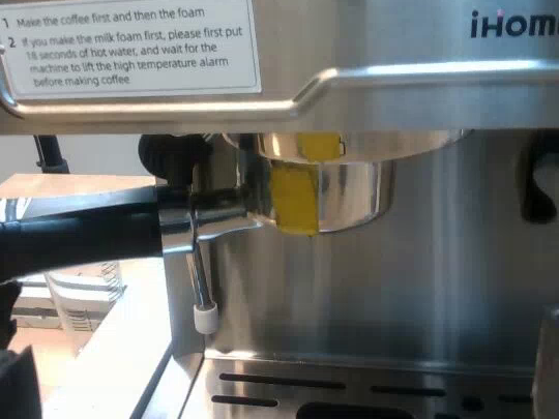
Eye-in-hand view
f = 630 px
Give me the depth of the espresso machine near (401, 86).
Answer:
approx. 0.156 m
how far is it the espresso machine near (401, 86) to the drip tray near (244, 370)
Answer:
approx. 0.217 m
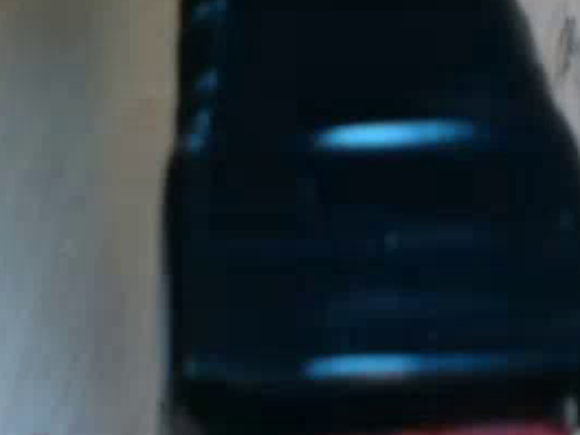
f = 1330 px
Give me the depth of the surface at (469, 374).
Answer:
approx. 0.084 m
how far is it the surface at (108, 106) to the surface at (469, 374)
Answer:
approx. 0.189 m
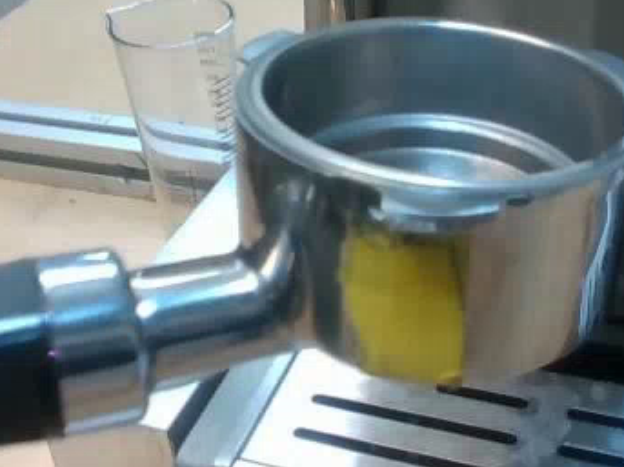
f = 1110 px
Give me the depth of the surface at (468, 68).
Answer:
approx. 0.188 m
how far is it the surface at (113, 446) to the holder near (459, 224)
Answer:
approx. 0.255 m
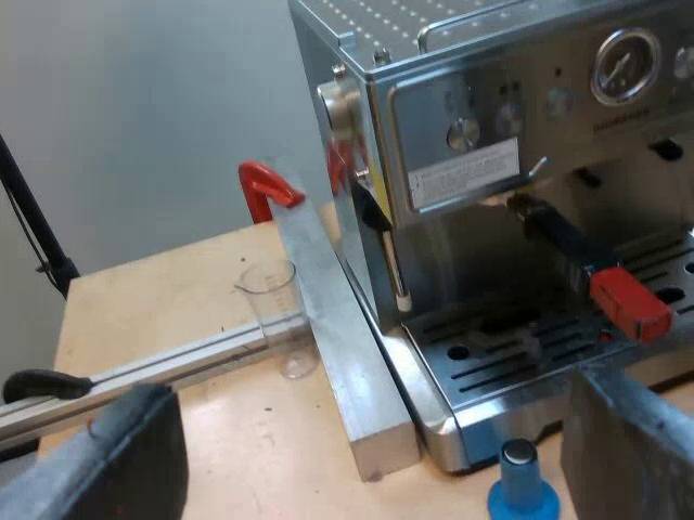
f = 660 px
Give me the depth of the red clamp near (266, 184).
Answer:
approx. 0.826 m
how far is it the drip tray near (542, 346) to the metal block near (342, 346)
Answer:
approx. 0.173 m
